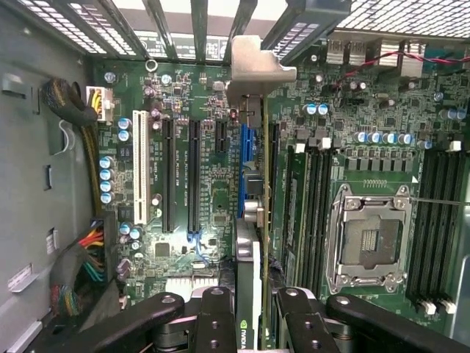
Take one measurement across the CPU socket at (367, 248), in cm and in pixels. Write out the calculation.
True size: about 8.3 cm
Opposite edges: (366, 285), (370, 195)
Size in the image = sqrt((370 - 366)^2 + (285 - 195)^2) = 90 px
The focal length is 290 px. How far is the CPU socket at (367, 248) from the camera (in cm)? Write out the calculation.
Distance = focal length * true size / size in the image = 290 * 8.3 / 90 = 26.7 cm
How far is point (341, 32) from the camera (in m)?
0.20
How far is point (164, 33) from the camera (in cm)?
16.1
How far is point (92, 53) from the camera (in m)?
0.20
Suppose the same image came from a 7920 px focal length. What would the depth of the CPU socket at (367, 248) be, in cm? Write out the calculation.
Distance = focal length * true size / size in the image = 7920 * 8.3 / 90 = 730.4 cm
